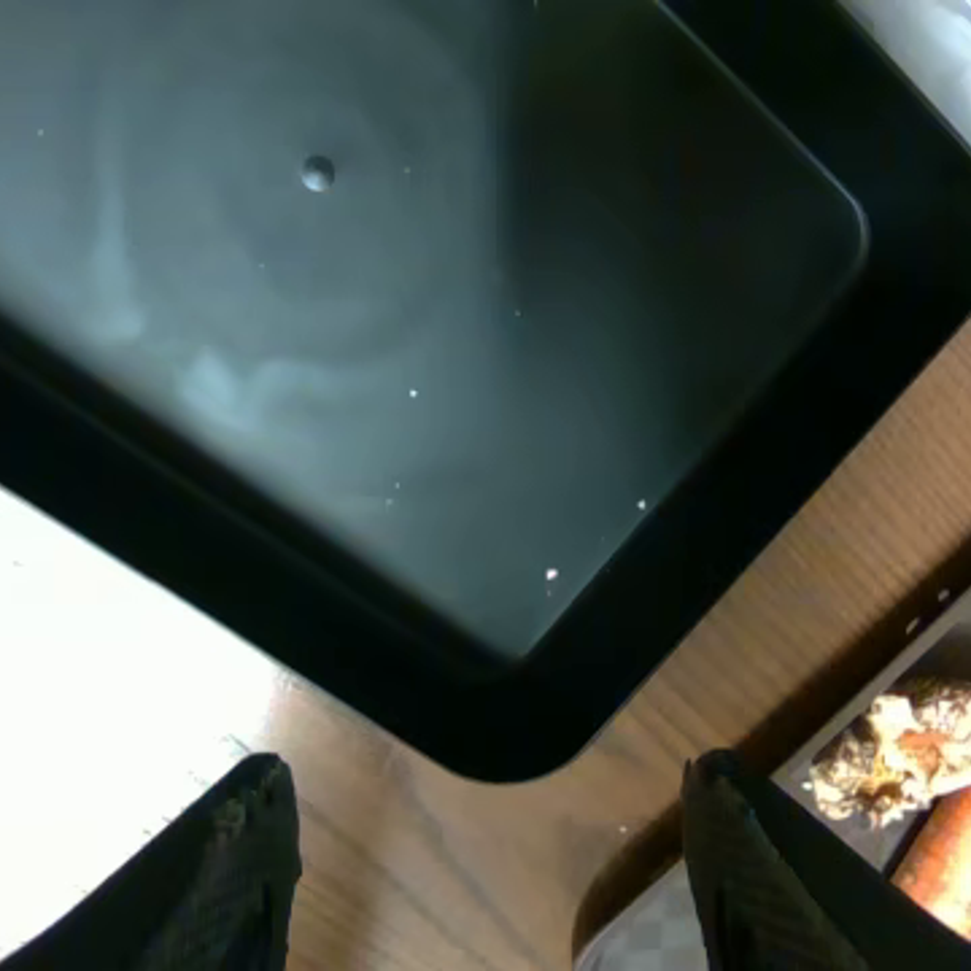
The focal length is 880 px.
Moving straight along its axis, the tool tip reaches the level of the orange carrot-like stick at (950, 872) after 0.122 m.
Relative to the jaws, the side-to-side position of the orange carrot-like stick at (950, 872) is 0.145 m right.
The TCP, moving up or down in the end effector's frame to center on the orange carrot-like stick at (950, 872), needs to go 0.158 m down.
